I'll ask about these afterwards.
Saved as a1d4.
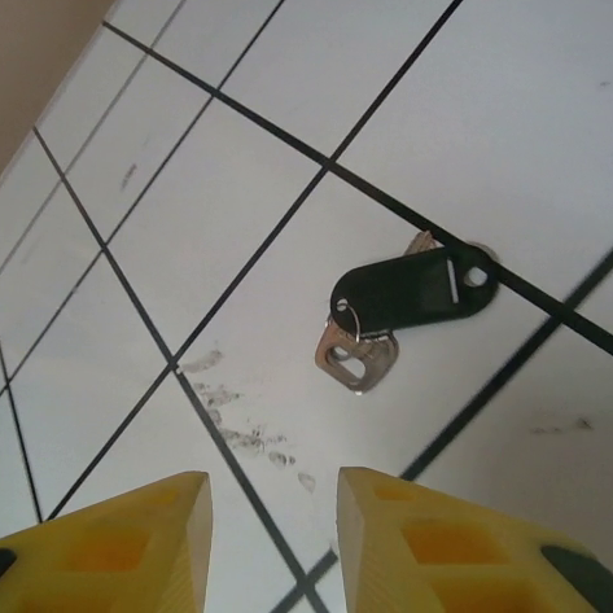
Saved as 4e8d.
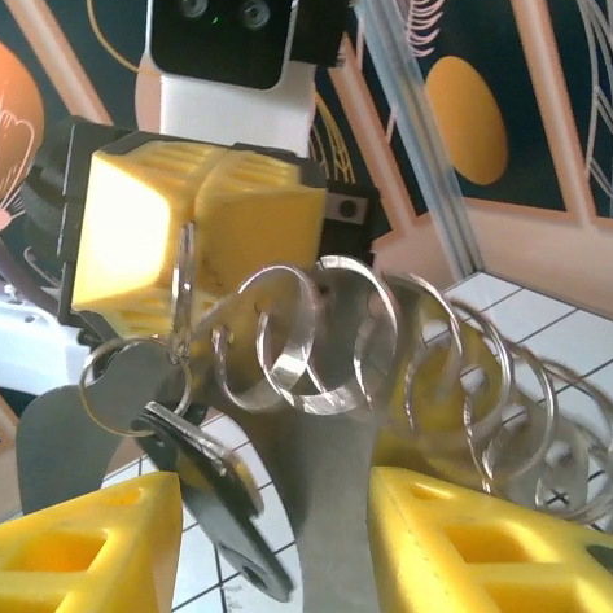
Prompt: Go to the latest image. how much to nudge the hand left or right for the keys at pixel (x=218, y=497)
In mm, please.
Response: left: 10 millimetres

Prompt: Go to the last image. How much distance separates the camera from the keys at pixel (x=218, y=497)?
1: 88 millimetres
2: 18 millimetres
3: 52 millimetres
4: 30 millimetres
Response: 1

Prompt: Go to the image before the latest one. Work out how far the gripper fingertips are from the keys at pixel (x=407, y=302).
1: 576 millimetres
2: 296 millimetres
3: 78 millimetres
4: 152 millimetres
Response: 3

